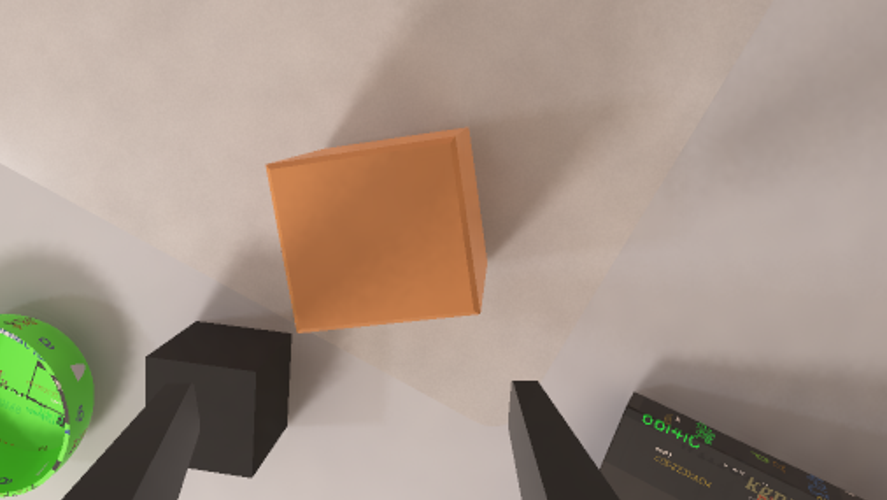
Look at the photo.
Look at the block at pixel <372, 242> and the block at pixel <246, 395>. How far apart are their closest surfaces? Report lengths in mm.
27 mm

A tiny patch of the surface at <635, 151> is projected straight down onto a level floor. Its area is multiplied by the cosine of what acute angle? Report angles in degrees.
0°

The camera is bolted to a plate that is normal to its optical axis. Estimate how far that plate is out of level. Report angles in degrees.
13°

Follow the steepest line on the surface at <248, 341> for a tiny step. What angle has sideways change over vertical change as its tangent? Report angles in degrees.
0°

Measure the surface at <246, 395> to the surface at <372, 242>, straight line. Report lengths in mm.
68 mm

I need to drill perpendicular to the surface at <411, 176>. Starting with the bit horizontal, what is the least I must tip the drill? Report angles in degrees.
90°

